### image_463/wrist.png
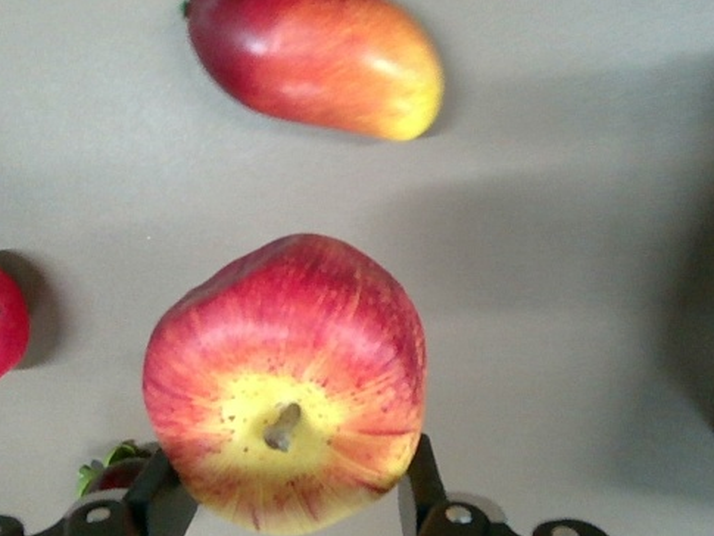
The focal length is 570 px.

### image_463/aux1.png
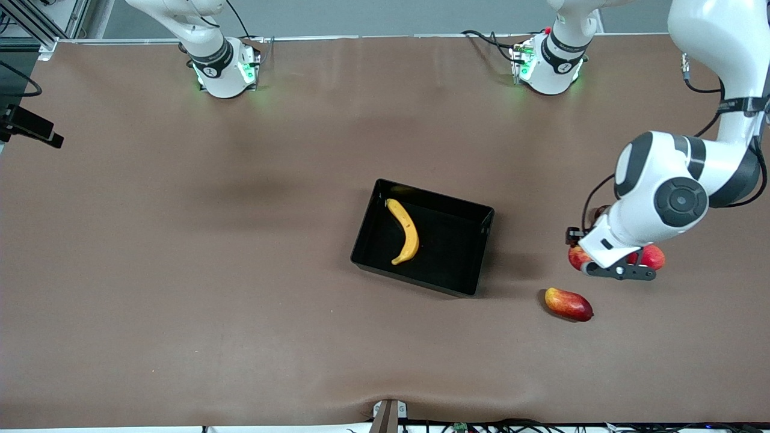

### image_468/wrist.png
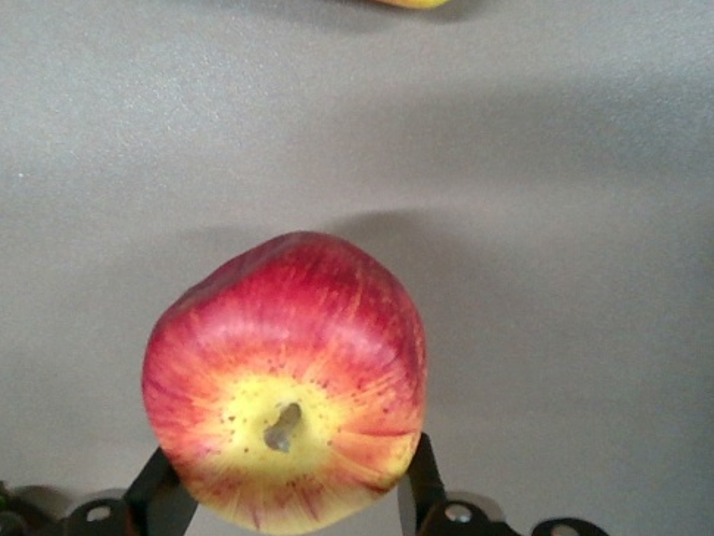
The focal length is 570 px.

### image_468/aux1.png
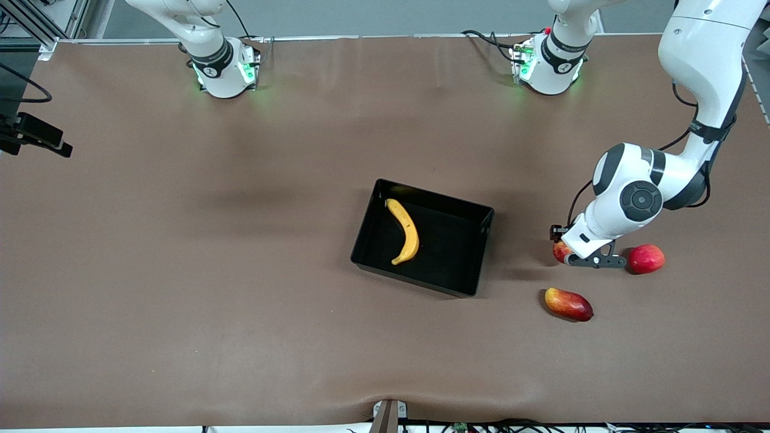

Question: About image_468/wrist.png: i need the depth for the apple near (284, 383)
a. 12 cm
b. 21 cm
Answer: a. 12 cm

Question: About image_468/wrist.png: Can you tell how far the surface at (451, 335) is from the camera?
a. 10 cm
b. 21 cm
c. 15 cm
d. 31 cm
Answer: b. 21 cm

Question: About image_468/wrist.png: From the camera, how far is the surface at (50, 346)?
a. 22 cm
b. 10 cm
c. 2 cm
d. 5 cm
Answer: a. 22 cm

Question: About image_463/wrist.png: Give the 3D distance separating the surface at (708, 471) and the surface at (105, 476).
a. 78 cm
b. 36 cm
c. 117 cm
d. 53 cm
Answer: b. 36 cm

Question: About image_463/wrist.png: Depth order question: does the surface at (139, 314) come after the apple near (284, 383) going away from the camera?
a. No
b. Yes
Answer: b. Yes

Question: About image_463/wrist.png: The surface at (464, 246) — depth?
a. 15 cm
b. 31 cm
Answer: b. 31 cm

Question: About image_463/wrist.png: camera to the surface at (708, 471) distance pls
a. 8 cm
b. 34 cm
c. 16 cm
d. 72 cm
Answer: b. 34 cm

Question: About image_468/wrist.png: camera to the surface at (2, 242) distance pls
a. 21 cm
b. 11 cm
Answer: a. 21 cm

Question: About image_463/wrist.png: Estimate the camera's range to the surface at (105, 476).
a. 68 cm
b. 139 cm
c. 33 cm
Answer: c. 33 cm

